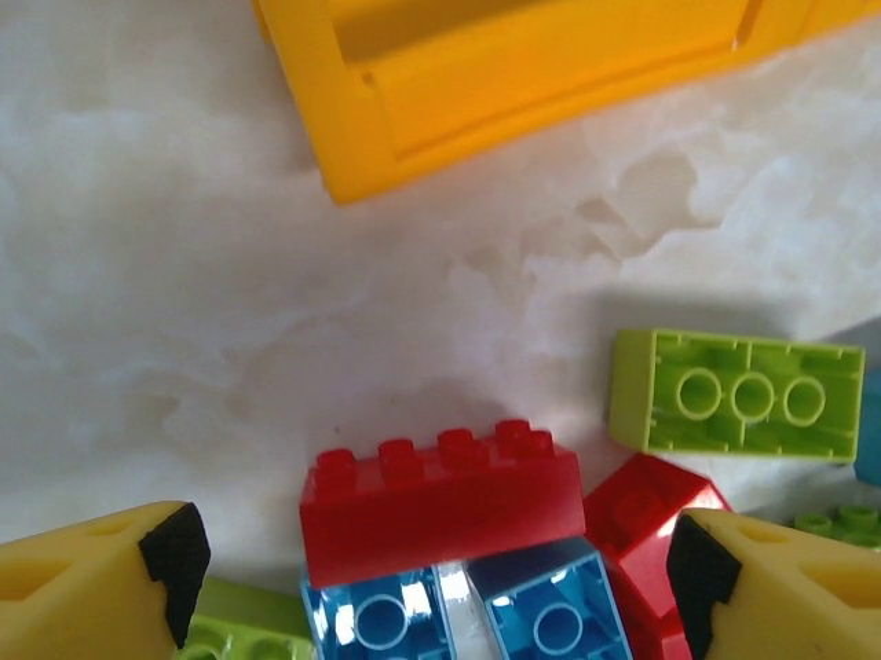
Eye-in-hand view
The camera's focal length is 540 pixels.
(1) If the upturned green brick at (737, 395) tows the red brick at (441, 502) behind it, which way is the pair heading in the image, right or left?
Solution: Right.
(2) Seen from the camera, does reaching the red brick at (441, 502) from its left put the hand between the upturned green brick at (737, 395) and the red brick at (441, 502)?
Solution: No.
